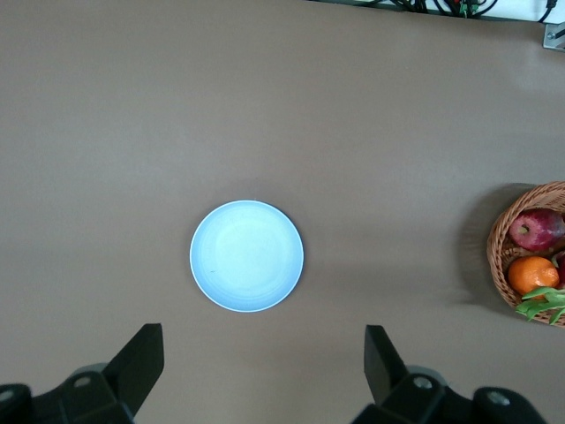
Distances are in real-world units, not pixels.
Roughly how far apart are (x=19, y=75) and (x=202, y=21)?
1.086 feet

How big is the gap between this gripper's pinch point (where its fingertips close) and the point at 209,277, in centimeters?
47.1

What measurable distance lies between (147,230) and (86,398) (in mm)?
553

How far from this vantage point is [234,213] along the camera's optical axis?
60.8cm

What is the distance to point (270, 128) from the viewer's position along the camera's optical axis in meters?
0.612

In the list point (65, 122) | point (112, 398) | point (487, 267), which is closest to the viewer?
point (112, 398)

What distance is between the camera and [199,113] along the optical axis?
0.606 metres

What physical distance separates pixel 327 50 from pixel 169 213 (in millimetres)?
406

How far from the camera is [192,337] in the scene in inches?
24.82

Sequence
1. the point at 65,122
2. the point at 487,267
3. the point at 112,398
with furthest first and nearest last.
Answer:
the point at 487,267 > the point at 65,122 > the point at 112,398

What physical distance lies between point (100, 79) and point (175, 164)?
19.6 cm

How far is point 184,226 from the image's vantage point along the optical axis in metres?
0.618

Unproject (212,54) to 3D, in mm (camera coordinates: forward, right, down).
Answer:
(600, -129, -285)

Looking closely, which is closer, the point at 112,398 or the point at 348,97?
the point at 112,398

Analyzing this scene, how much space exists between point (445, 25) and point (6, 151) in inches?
32.05

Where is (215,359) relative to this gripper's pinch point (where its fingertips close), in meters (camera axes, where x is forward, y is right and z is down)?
(0.470, -0.119, 0.206)

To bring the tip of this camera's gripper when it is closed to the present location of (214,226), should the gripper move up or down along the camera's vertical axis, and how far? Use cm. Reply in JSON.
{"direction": "up", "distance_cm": 4.3}

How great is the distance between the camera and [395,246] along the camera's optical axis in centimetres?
63.3

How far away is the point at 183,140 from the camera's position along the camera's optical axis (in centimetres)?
60.8

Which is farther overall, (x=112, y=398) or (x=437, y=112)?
(x=437, y=112)

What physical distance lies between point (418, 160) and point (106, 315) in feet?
2.099

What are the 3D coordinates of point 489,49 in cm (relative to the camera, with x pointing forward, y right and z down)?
(61.8, 37.2, -30.4)

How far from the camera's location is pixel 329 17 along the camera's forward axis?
23.78 inches

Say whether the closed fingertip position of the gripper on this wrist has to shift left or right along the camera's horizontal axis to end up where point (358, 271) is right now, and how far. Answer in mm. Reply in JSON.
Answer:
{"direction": "right", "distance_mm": 147}

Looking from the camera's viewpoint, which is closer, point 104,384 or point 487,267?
point 104,384

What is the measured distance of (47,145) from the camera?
60.0 centimetres

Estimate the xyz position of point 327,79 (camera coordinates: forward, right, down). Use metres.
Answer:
(0.611, 0.076, -0.243)
